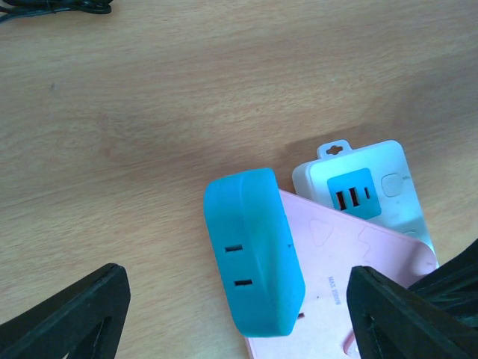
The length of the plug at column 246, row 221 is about 6.6 centimeters.
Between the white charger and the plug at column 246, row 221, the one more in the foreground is the plug.
